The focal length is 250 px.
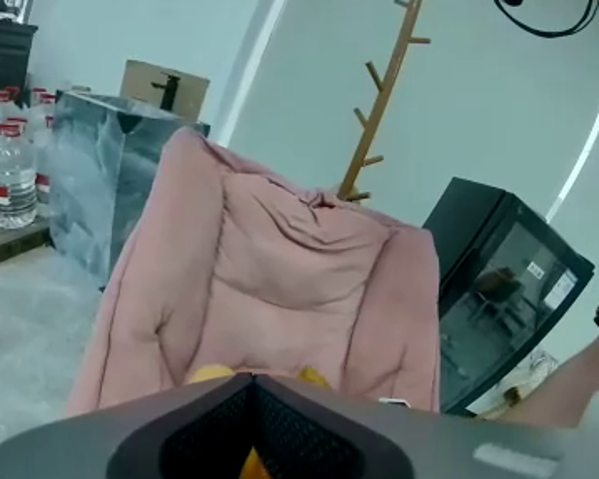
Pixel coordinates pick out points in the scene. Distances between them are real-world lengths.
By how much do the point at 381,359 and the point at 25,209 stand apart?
1.56 meters

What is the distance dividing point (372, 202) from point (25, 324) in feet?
5.27

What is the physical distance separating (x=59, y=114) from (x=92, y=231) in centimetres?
51.9

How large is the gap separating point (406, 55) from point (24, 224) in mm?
1988

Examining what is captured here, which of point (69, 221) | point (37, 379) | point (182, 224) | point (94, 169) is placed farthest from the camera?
point (69, 221)

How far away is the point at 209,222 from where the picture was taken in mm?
395

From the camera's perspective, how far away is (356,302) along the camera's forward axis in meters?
0.56

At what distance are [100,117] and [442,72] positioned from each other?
1404 mm

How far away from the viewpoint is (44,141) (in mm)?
780

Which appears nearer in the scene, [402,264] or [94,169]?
[402,264]

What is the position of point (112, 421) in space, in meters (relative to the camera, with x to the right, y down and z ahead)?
(-0.054, 0.056, 0.051)

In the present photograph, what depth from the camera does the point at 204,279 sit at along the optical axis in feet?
1.29

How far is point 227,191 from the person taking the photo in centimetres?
42.6

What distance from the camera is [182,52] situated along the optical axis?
3.289 feet

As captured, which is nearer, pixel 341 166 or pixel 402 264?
pixel 402 264

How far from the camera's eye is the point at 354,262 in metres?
0.53

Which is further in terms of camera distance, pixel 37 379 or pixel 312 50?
pixel 312 50

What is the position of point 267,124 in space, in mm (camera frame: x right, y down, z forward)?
(-146, -588, 1218)

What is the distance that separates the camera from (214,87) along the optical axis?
1.05m

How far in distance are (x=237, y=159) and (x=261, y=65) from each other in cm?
99.9

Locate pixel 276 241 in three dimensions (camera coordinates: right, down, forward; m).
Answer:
(-0.042, 0.003, 0.452)

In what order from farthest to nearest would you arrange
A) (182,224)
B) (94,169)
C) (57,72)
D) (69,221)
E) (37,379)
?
(57,72) → (69,221) → (94,169) → (37,379) → (182,224)

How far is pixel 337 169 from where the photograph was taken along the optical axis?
1232 mm
